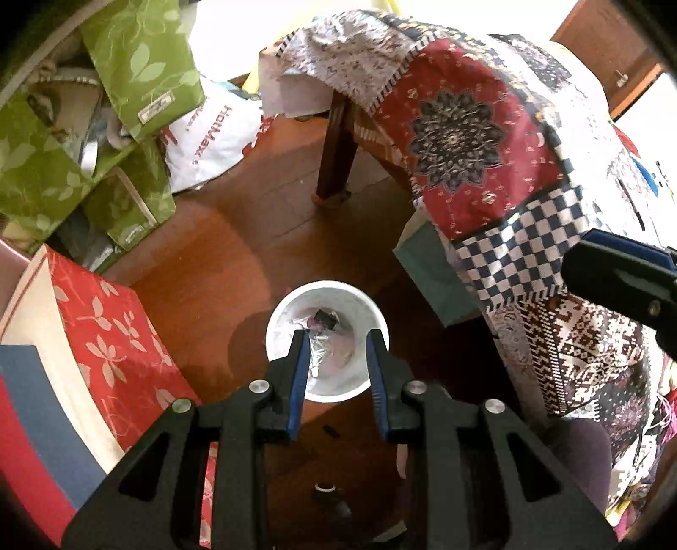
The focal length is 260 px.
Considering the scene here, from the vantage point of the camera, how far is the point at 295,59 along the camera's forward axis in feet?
0.853

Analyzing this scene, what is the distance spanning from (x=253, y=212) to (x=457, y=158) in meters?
0.520

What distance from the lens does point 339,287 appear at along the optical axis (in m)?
0.397

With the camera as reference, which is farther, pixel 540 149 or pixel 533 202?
pixel 533 202

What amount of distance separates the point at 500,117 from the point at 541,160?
0.193ft

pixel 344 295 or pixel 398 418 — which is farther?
pixel 344 295

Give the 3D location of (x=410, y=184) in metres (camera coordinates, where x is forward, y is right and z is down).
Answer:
(0.298, 0.088, -0.109)

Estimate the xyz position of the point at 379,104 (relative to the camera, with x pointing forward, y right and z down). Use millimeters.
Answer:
(275, 51, -212)

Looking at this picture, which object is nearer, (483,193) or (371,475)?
(483,193)

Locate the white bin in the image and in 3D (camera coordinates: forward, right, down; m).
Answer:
[326, 340], at (0.531, -0.027, 0.141)

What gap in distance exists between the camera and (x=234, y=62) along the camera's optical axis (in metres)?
0.608

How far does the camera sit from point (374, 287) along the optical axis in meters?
0.620

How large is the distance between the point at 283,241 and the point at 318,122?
449 mm

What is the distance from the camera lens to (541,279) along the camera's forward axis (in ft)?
0.729

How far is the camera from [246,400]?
0.233 ft

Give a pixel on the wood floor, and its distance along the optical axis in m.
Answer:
[236,254], 0.584 m

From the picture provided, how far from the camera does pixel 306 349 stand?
0.113 metres

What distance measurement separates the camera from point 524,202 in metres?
0.211

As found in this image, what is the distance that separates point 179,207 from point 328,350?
0.535 meters

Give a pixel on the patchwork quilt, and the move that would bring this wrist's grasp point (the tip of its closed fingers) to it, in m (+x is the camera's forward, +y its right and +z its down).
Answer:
[486, 160], offset (0.077, 0.145, -0.145)
